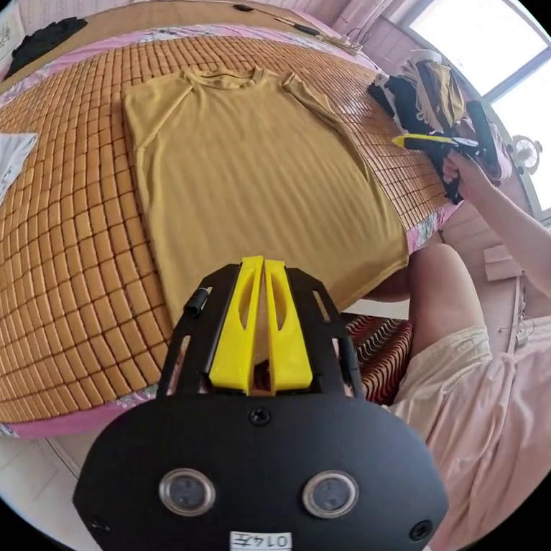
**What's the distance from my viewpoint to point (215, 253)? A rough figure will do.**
26 cm.

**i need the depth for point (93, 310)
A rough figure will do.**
19 cm.

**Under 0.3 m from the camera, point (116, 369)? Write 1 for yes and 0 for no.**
1

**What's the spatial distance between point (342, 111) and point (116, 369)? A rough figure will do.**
74 cm.

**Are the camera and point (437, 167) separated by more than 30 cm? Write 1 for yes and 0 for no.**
1

